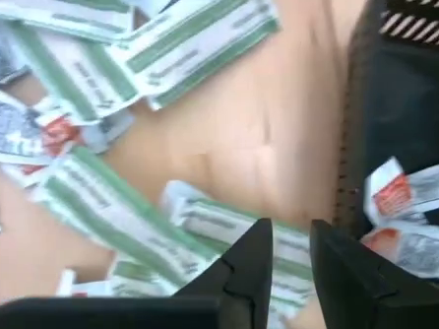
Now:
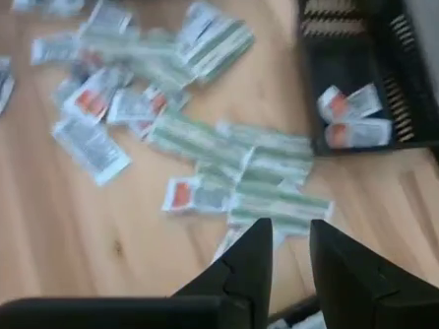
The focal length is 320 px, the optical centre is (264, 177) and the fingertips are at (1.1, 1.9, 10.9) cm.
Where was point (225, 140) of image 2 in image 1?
[173, 230]
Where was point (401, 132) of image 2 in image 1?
out of view
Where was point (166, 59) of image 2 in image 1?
[90, 46]
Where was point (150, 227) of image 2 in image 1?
out of view
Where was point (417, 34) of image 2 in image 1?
out of view
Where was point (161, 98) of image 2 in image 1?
[69, 124]
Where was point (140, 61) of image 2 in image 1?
[36, 39]
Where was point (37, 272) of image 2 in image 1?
out of view
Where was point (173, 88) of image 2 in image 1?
[92, 110]
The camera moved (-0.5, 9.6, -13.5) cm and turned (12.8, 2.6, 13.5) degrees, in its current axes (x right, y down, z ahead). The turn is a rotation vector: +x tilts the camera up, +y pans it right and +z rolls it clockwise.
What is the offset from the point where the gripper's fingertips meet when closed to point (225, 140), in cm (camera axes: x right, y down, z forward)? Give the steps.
Same point in image 1: (173, 230)
Lens distortion: small
Corrected for the turn = (173, 230) rotated by (-12.8, -2.6, -13.5) degrees = (175, 332)
Parallax in y = 332 − 140 = 192 px
Pixels from centre = 332 − 177 = 155 px
Depth = (focal length × move down − pixels from centre × move ahead) ÷ parallax = (320 × 9.6 − 155 × (-13.5)) ÷ 192 = (3072 − (-2092.5)) ÷ 192 = 5164.5 ÷ 192 = 26.9 cm
Right of the camera = (x − centre x) × depth ÷ focal length = (225 − 264) × 26.9 ÷ 320 = -3.3 cm
Down from the camera = (y − centre y) × depth ÷ focal length = (140 − 177) × 26.9 ÷ 320 = -3.1 cm
Offset = (right, down, depth) − fingertips = (-3.3, -3.1, 26.9) − (1.1, 1.9, 10.9) = (-4.4, -5.0, 16.0) cm
Between the fingers? no
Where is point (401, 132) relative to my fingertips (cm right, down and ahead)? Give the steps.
Same point in image 1: out of view, so can't triangulate
Depth ≈ 30.4 cm
Right of the camera = (x − centre x) × depth ÷ focal length = (401 − 264) × 30.4 ÷ 320 = 13.0 cm
Down from the camera = (y − centre y) × depth ÷ focal length = (132 − 177) × 30.4 ÷ 320 = -4.3 cm
Offset = (right, down, depth) − fingertips = (13.0, -4.3, 30.4) − (1.1, 1.9, 10.9) = (11.9, -6.2, 19.5) cm
Between the fingers? no
